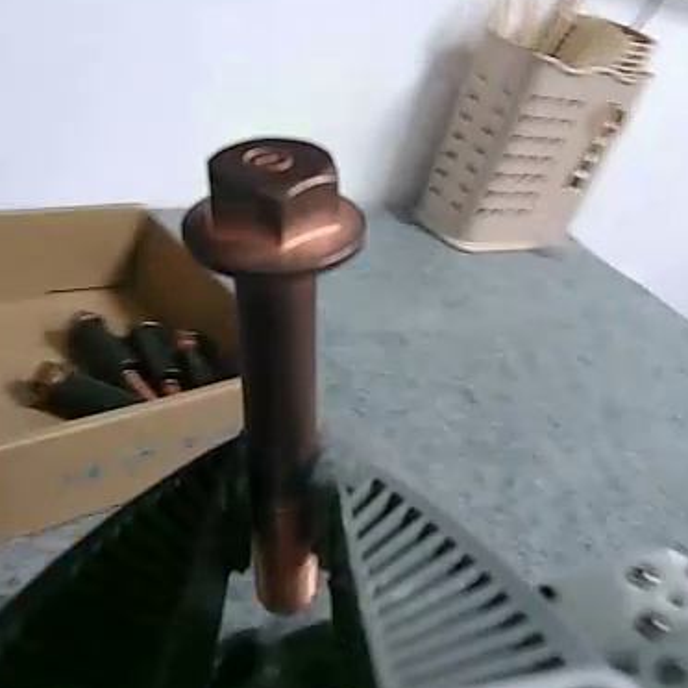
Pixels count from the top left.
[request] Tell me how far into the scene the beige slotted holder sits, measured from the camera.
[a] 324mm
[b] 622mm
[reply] b
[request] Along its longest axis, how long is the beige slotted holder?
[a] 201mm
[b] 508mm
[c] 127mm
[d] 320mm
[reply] a
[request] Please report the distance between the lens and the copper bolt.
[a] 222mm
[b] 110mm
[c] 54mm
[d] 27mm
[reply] b
